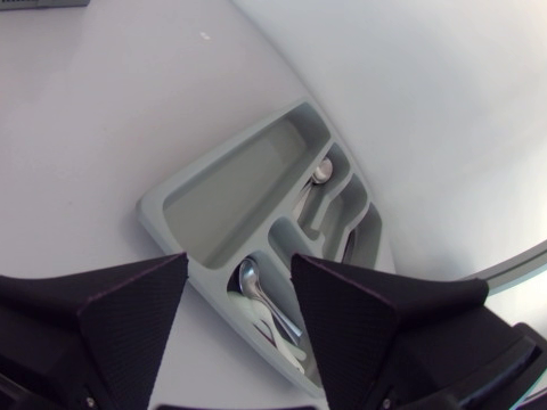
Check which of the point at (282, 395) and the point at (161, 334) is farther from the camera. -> the point at (282, 395)
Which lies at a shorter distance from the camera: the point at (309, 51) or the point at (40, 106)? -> the point at (40, 106)
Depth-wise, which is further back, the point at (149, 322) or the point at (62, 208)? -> the point at (62, 208)
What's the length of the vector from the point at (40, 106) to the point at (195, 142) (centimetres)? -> 17.3 cm
